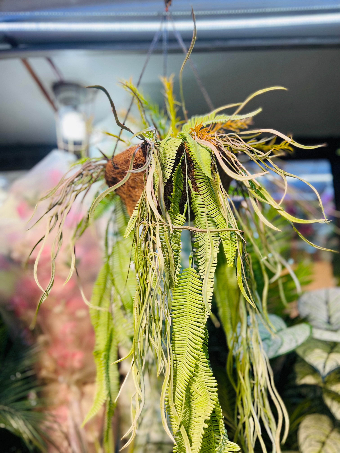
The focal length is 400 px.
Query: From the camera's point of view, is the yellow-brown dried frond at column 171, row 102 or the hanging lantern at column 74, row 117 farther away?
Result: The hanging lantern
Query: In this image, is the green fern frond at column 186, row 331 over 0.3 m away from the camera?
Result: Yes
